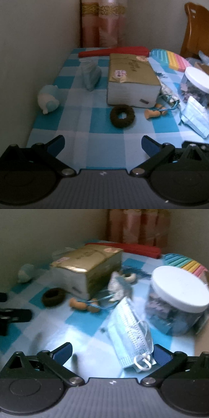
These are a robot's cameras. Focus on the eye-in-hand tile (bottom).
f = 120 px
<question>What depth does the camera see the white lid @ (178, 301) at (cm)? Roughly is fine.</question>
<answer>13</answer>
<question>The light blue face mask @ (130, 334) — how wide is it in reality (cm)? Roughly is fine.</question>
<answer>5</answer>
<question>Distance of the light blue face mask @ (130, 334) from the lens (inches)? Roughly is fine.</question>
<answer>5</answer>
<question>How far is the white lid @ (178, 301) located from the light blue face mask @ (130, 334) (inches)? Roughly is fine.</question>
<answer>3</answer>
